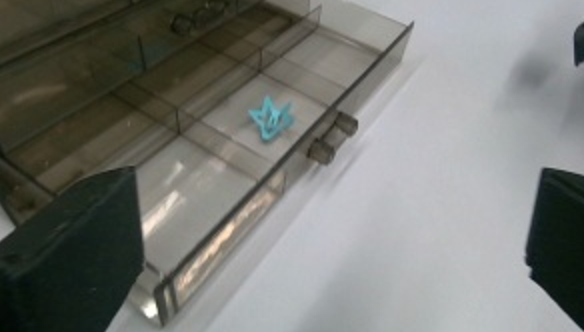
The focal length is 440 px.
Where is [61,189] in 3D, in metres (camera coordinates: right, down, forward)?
(-0.106, 0.011, 0.200)

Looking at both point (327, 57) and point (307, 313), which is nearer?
point (307, 313)

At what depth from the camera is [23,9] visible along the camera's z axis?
146 mm

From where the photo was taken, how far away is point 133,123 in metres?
0.234

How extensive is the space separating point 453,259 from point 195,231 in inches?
4.60

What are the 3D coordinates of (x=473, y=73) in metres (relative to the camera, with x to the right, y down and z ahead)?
(0.126, -0.065, 0.298)

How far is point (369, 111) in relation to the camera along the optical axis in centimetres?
26.1

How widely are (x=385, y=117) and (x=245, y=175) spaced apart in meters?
0.095

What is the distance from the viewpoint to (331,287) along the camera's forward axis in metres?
0.182

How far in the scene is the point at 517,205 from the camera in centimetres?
22.2

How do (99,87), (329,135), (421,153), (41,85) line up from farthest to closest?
(421,153), (329,135), (99,87), (41,85)

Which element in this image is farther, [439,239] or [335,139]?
[335,139]

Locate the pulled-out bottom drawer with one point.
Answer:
(273, 149)

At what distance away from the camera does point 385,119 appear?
0.843 feet

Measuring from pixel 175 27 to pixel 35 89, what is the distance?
0.072 meters

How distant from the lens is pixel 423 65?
0.299 metres

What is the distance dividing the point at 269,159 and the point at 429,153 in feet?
0.294

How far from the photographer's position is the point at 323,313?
17.5cm
